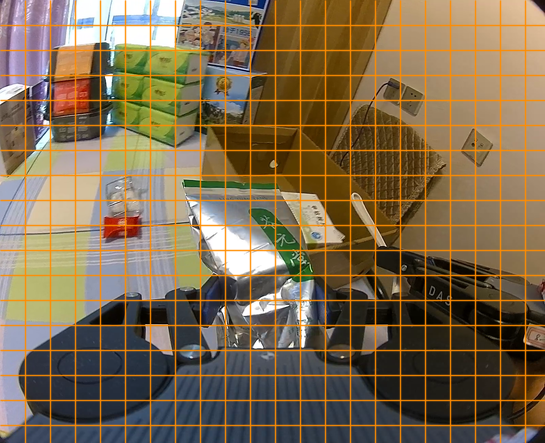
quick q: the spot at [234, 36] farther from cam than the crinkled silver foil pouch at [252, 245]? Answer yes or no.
Yes
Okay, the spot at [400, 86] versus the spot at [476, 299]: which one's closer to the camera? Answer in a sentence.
Of the spot at [400, 86] and the spot at [476, 299], the one in front from the camera's view is the spot at [476, 299].
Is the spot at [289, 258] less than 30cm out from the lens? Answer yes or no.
Yes
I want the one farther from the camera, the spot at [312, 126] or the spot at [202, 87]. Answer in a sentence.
Between the spot at [312, 126] and the spot at [202, 87], the object deeper in the scene is the spot at [312, 126].
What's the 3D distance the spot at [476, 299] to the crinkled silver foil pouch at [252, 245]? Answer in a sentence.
As the crow flies, the spot at [476, 299] to the crinkled silver foil pouch at [252, 245] is 12.9cm.
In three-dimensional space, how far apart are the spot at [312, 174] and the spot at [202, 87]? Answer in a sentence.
A straight line from the spot at [312, 174] to the spot at [202, 87] would be 36.5cm long.
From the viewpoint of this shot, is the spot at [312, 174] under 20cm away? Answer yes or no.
No
